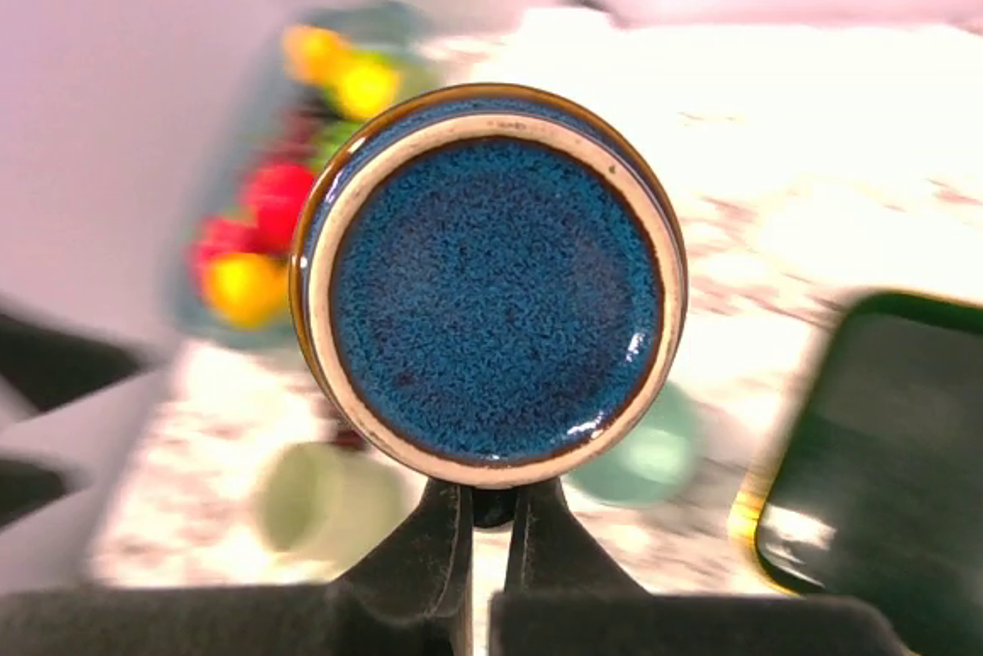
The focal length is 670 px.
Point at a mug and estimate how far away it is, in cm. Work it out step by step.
Location: (488, 260)
Edge pixels: (349, 143), (632, 427)
Size in pixels = √((632 − 349)² + (427 − 143)²) = 401 px
Actual size ≈ 6.0 cm
Distance from the camera = focal length × actual size ÷ size in pixels = 670 × 6.0 ÷ 401 = 10.0 cm
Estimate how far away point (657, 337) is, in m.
0.104
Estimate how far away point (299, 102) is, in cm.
75.7
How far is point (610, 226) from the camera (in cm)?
9.9
